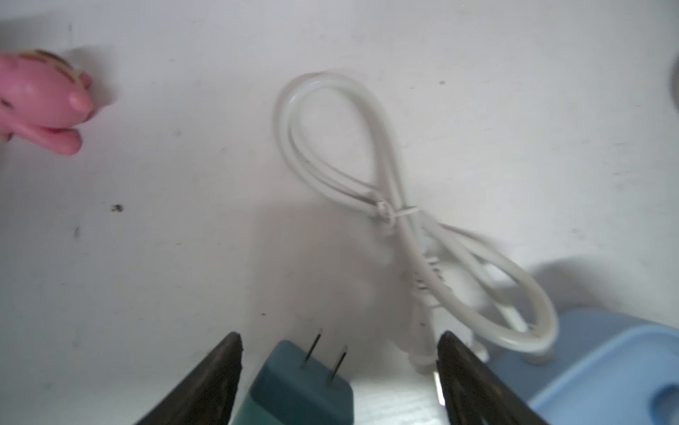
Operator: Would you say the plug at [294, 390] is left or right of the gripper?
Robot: left
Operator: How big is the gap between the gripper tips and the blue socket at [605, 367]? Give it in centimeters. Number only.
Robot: 10.1
